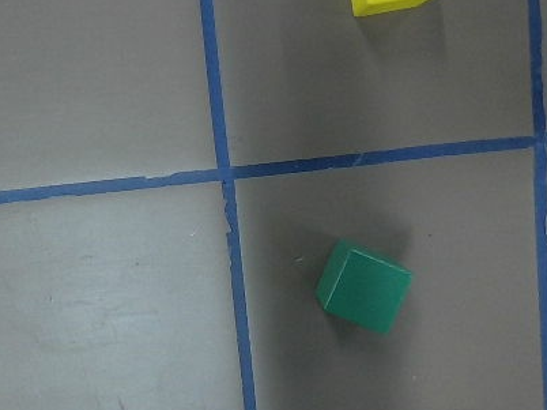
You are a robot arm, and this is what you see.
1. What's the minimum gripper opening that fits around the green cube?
about 60 millimetres
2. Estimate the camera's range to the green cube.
about 449 millimetres
